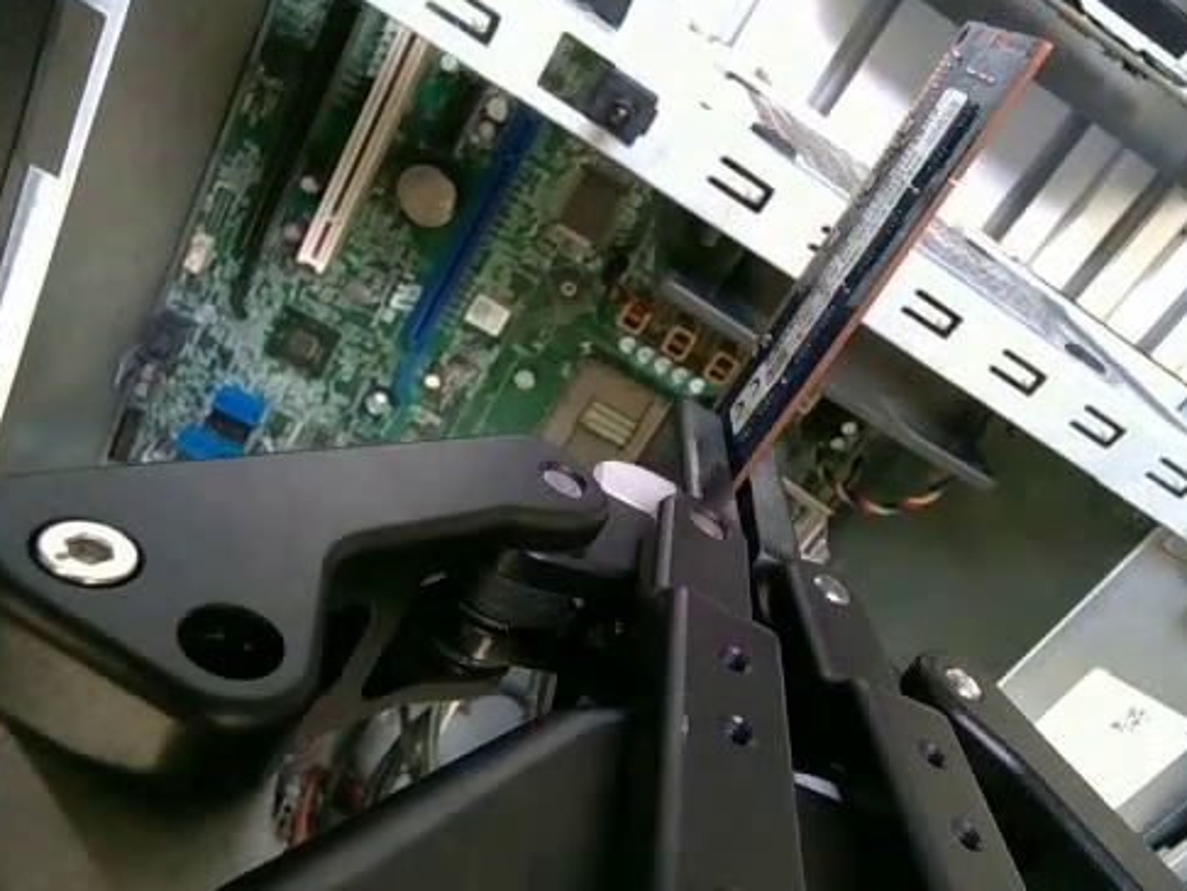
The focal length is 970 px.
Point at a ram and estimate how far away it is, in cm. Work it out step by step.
Location: (895, 208)
Edge pixels: (723, 442), (1011, 30)
Size in pixels = √((1011 - 723)² + (442 - 30)²) = 503 px
Physical size ≈ 6.7 cm
Depth = focal length · physical size / size in pixels = 970 · 6.7 / 503 = 12.9 cm
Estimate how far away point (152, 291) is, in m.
0.330
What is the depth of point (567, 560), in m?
0.107
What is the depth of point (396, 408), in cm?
36.2
